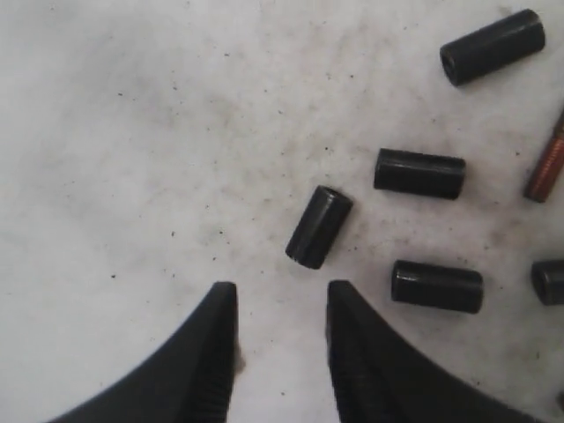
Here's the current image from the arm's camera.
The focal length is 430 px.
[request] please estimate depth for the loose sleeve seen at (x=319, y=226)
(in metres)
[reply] 0.184
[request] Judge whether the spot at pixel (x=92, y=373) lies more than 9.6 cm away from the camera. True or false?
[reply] True.
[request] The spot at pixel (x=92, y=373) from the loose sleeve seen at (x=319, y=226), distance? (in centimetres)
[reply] 14.8
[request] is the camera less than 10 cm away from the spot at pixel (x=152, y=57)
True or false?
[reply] False.
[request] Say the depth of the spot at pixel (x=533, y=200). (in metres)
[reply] 0.177
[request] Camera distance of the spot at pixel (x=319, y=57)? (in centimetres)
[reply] 19.1
